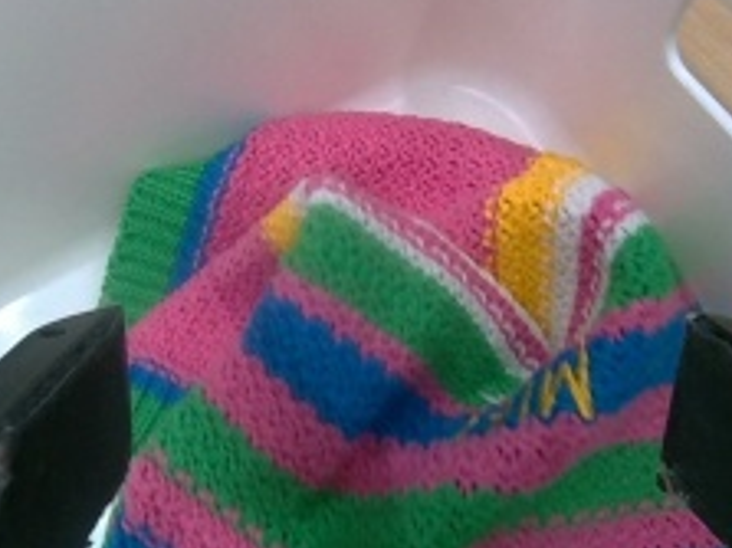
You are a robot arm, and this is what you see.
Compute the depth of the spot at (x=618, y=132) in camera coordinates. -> 0.176 m
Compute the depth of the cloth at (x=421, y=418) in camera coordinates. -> 0.148 m
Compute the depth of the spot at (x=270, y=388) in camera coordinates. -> 0.133 m
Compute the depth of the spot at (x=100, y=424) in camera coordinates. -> 0.086 m
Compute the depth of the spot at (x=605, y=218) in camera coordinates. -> 0.149 m
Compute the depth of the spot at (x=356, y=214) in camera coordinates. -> 0.134 m
